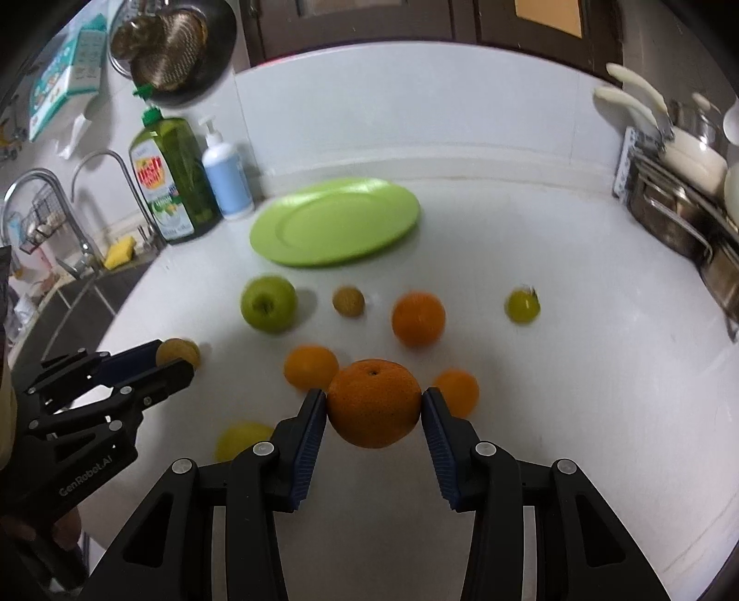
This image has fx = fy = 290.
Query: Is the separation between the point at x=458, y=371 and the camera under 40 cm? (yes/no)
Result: yes
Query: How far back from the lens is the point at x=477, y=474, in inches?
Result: around 2.7 in
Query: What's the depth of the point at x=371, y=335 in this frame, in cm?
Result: around 23.1 cm
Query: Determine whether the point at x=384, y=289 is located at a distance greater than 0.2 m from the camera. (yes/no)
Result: yes
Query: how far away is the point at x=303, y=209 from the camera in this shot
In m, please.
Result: around 0.392 m
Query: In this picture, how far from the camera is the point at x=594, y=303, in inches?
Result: around 8.9 in
